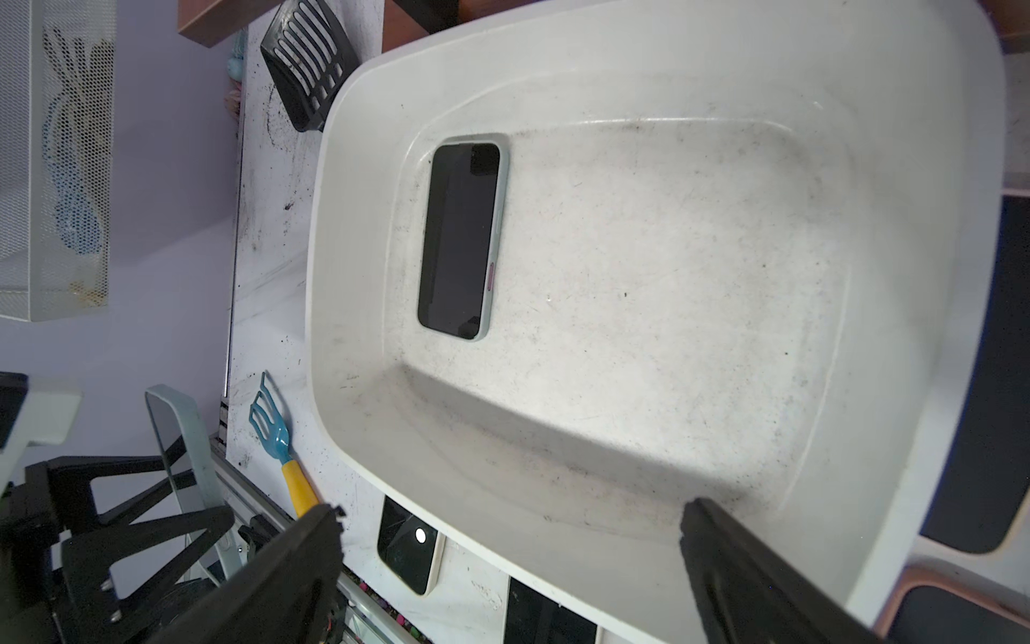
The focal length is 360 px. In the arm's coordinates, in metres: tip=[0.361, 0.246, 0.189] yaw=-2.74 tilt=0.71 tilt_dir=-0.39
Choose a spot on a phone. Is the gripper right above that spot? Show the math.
Phone: at (470, 162)
Spot straight below the gripper: (642, 403)
Error right in the picture ≈ -0.134 m
Error up in the picture ≈ 0.173 m
Picture right, in the arm's axes = (cos(yaw), sin(yaw)) = (cos(-2.74), sin(-2.74)) = (-0.920, -0.391)
Picture up, in the arm's axes = (-sin(yaw), cos(yaw)) = (0.391, -0.920)
Move = error right × picture right + error up × picture up = -0.134 × (-0.920, -0.391) + 0.173 × (0.391, -0.920) = (0.191, -0.107) m
Goal = tip + move = (0.361, 0.246) + (0.191, -0.107) = (0.552, 0.139) m
Length of the move = √(0.191² + (-0.107)²) = 0.219 m
Lined up (within 0.02 m)? 0.219 ≥ 0.02, so no
